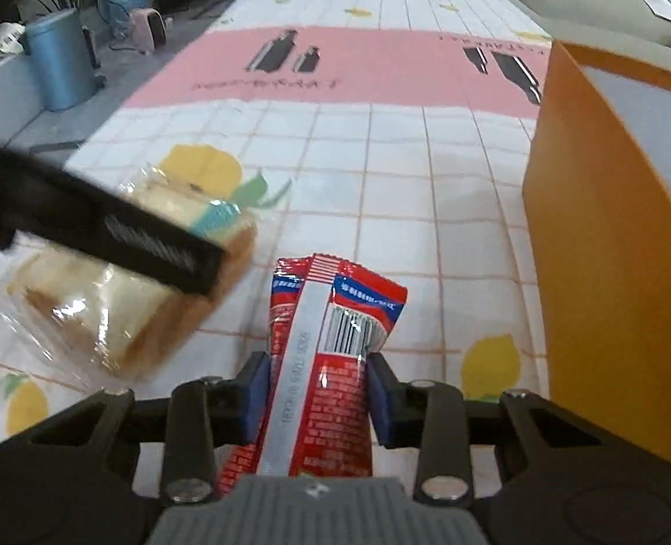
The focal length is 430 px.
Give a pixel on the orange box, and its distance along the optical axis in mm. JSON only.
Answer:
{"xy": [617, 286], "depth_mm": 124}

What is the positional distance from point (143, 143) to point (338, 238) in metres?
0.21

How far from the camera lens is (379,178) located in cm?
28.3

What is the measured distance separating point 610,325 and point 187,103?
393 mm

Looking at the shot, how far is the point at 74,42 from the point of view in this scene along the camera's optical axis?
3.964ft

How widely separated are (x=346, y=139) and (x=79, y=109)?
4.723ft

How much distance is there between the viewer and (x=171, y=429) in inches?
2.84

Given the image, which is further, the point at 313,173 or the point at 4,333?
the point at 313,173

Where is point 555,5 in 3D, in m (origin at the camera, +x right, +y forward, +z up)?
(0.485, 0.731, 0.571)

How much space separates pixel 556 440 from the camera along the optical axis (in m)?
0.07

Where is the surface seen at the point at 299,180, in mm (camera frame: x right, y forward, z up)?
(-24, 282, 61)

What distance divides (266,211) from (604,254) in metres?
0.19

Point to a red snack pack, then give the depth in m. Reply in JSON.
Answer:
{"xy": [325, 362], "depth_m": 0.125}

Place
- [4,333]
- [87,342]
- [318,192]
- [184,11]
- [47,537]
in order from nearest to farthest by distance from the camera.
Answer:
[47,537]
[87,342]
[4,333]
[318,192]
[184,11]

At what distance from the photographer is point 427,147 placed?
310 millimetres

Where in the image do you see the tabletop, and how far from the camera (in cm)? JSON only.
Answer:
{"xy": [383, 192], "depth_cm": 27.2}

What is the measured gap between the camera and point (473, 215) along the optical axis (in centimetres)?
25.4

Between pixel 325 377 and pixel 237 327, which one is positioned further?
pixel 237 327

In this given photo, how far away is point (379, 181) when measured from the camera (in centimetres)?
28.0

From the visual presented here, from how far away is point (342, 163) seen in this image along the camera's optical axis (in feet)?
0.97
